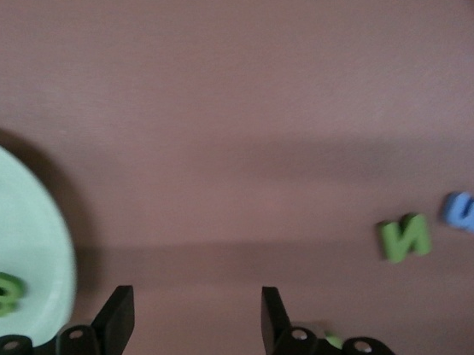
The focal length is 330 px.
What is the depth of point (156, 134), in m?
0.234
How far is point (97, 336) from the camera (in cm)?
11.8
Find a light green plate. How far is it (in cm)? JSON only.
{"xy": [2, 224], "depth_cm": 23.6}
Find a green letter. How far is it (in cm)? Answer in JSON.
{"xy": [400, 238], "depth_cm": 24.4}
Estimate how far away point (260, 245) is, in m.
0.249
